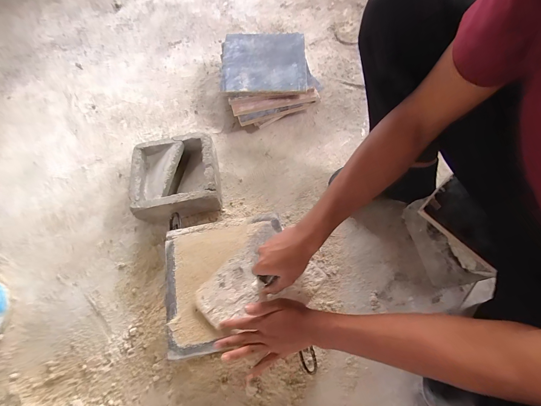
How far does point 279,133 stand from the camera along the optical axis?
79.3 cm

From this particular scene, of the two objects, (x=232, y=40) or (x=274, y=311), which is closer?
(x=274, y=311)

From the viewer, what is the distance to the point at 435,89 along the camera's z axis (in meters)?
0.321

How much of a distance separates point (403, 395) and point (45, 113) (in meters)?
1.176

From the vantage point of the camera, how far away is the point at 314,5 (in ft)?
3.486

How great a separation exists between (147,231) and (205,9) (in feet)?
3.045

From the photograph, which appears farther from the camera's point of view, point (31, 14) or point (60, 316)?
point (31, 14)

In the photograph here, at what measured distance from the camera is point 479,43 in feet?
0.846

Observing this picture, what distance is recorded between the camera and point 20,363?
57.3cm

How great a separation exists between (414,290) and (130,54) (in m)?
1.152

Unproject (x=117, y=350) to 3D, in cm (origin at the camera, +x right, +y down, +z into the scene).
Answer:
(-33.4, 32.3, 56.6)

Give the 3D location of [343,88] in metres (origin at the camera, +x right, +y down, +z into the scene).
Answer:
(0.239, -0.378, 0.851)

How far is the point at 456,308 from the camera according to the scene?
1.926 ft

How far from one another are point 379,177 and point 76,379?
73.9 cm

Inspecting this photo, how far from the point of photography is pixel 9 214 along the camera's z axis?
674 mm

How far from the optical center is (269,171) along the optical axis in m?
0.738

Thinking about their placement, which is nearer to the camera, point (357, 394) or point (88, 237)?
point (357, 394)

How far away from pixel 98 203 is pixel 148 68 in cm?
50.9

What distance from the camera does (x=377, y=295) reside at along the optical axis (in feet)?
1.985

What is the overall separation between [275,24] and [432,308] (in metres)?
1.083

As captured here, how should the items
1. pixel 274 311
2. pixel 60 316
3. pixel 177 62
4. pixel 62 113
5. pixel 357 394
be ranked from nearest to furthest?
pixel 274 311 → pixel 357 394 → pixel 60 316 → pixel 62 113 → pixel 177 62

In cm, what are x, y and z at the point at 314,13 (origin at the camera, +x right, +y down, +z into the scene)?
(17.7, -76.1, 103.5)

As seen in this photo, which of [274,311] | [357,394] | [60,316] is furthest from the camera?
[60,316]
